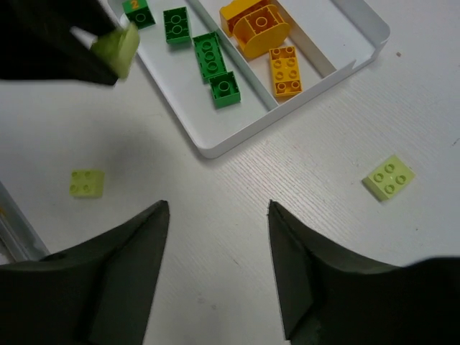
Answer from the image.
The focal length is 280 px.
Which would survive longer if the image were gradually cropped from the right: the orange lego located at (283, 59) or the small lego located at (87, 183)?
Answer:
the small lego
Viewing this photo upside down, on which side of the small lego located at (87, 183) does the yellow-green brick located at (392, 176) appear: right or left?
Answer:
left
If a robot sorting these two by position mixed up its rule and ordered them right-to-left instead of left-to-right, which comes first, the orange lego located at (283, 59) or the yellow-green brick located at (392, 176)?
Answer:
the yellow-green brick
